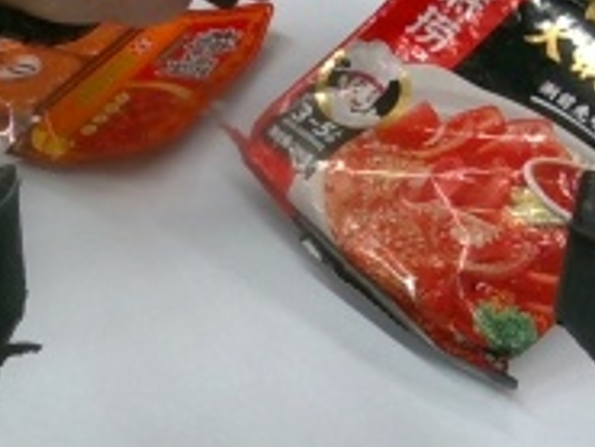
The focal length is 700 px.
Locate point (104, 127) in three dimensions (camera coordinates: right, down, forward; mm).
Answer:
(-106, -53, 371)

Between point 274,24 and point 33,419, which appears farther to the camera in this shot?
point 274,24

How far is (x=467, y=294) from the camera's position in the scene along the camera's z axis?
266 mm

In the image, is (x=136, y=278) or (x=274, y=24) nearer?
(x=136, y=278)

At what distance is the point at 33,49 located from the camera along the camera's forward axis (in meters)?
0.41

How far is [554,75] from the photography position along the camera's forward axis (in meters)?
0.29

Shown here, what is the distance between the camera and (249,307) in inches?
11.71

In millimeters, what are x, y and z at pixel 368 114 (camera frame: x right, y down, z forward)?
(29, -47, 300)

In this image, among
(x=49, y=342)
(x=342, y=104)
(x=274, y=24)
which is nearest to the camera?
(x=49, y=342)

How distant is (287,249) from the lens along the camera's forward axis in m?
0.32

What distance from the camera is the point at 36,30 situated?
263 mm

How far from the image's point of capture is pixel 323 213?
29.3 centimetres

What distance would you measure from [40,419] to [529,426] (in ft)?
0.58

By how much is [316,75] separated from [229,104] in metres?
0.11

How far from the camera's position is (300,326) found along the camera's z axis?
0.954 feet

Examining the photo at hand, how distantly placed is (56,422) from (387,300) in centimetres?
13.3

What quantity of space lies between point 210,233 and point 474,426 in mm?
141

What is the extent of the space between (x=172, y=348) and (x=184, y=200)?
9.0cm

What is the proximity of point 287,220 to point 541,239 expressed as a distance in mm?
118

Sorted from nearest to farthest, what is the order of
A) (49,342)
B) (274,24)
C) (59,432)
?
1. (59,432)
2. (49,342)
3. (274,24)

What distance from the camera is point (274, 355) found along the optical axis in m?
0.28

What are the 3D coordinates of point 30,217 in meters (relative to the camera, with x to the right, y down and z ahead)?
(-0.132, -0.003, 0.335)

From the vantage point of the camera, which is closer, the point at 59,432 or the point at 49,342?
the point at 59,432
